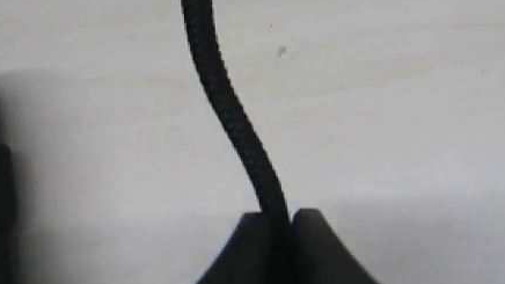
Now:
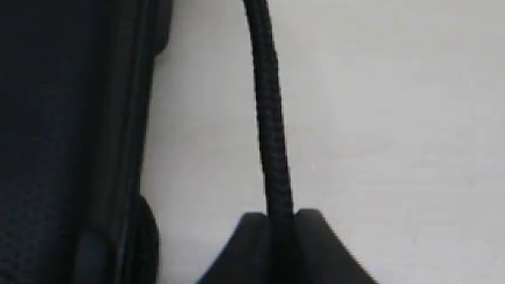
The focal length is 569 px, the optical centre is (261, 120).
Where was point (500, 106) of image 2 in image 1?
[311, 182]
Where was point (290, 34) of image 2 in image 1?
[113, 171]
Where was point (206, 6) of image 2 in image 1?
[38, 168]
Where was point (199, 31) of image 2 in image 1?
[37, 195]
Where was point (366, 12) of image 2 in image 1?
[176, 125]
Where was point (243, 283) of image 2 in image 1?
on the gripper
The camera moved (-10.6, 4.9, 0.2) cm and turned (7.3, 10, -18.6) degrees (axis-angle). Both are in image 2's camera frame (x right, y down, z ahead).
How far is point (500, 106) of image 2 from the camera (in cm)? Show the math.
Same point in image 1: (311, 182)
Lens distortion: small
Corrected for the turn = (311, 182) rotated by (-7.3, -10, 18.6) degrees = (178, 253)
Parallax in x = 178 - 500 = -322 px
Pixels from centre = 178 - 261 = -83 px
Depth = (focal length * move right - pixels from centre * move ahead) / parallax = (569 * (-10.6) - (-83) * 0.2) / (-322) = (-6031.4 - (-16.6)) / (-322) = -6014.8 / (-322) = 18.7 cm
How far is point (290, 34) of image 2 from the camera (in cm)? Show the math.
Same point in image 1: (113, 171)
Lens distortion: small
Corrected for the turn = (113, 171) rotated by (-7.3, -10, 18.6) degrees = (-23, 179)
Parallax in x = -23 - 290 = -313 px
Pixels from centre = -23 - 261 = -284 px
Depth = (focal length * move right - pixels from centre * move ahead) / parallax = (569 * (-10.6) - (-284) * 0.2) / (-313) = (-6031.4 - (-56.8)) / (-313) = -5974.6 / (-313) = 19.1 cm
